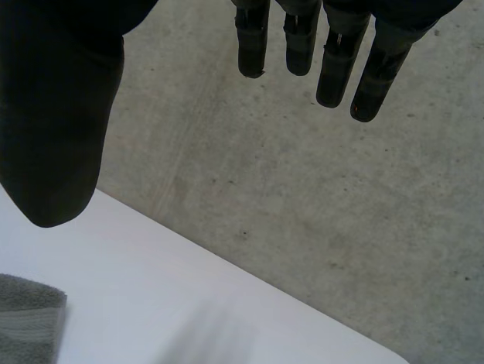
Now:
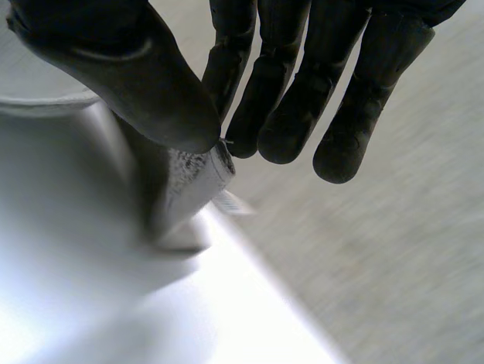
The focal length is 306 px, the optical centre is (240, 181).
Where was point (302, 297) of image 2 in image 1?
[310, 303]
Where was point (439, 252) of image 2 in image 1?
[400, 226]
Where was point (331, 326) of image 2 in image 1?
[341, 316]
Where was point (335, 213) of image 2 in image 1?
[311, 224]
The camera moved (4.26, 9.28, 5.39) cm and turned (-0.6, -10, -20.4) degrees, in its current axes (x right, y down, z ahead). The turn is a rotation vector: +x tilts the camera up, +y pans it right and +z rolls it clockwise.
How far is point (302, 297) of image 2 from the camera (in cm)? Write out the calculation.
Same point in image 1: (310, 303)
Lens distortion: small
Corrected for the turn = (310, 303) rotated by (0.6, 10, 20.4) degrees = (318, 332)
Shift in y = 332 - 297 = 35 px
Pixels from centre = 332 - 181 = 151 px
Depth = (focal length * move down - pixels from centre * move ahead) / shift = (306 * 9.28 - 151 * 5.39) / 35 = (2839.68 - 813.89) / 35 = 2025.79 / 35 = 57.9 cm
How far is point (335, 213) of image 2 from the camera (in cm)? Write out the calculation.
Same point in image 1: (311, 224)
Lens distortion: small
Corrected for the turn = (311, 224) rotated by (0.6, 10, 20.4) degrees = (348, 256)
Shift in y = 256 - 213 = 43 px
Pixels from centre = 256 - 181 = 75 px
Depth = (focal length * move down - pixels from centre * move ahead) / shift = (306 * 9.28 - 75 * 5.39) / 43 = (2839.68 - 404.25) / 43 = 2435.43 / 43 = 56.6 cm
